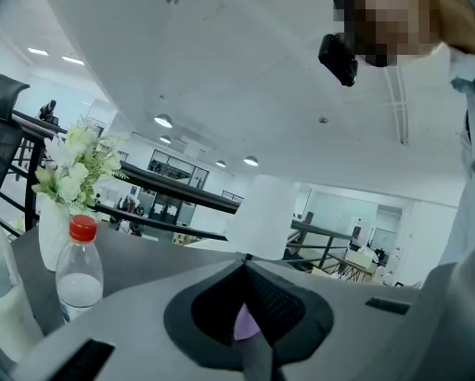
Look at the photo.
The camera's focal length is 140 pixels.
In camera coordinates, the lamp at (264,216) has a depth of 0.3 meters.
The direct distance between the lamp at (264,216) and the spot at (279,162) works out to 5.2 meters.
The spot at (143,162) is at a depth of 6.5 meters.
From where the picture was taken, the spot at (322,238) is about 4.2 meters away.
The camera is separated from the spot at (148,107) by 4.3 meters.
